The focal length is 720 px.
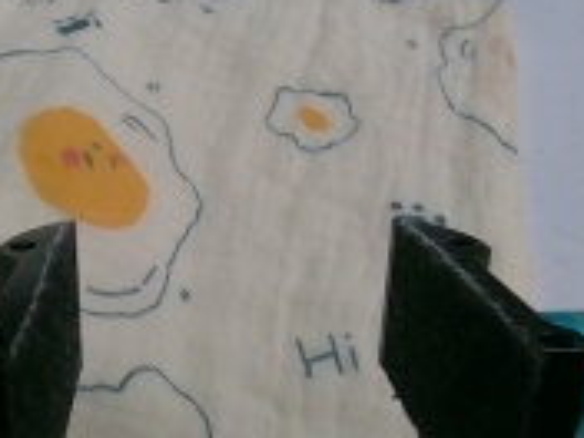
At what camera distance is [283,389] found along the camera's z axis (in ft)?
0.521

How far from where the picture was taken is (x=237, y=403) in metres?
0.154

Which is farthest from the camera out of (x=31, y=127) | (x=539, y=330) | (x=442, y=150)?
(x=442, y=150)

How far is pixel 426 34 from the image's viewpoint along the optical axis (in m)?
0.263

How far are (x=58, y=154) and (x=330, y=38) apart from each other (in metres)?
0.106

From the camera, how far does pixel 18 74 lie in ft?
0.681

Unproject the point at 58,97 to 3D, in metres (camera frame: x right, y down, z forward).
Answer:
(-0.068, -0.036, 0.205)

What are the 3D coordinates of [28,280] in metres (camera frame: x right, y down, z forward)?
(-0.032, 0.007, 0.083)

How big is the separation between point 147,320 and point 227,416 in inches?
1.14

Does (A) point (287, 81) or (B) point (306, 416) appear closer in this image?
(B) point (306, 416)

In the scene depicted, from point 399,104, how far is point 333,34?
37 millimetres

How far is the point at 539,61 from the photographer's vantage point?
0.266m

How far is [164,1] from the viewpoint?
247 mm

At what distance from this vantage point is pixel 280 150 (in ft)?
0.687

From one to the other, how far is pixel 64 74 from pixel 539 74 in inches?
6.16

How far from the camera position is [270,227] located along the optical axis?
7.46 inches

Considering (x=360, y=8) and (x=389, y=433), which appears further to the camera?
(x=360, y=8)

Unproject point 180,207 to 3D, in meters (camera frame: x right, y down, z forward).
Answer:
(-0.029, -0.003, 0.187)

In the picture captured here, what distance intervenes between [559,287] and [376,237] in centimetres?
4.7

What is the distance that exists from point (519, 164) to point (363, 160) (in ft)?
0.155

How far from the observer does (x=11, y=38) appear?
218mm

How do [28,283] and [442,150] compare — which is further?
[442,150]

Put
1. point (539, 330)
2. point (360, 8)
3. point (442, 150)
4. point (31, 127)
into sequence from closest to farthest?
point (539, 330) → point (31, 127) → point (442, 150) → point (360, 8)
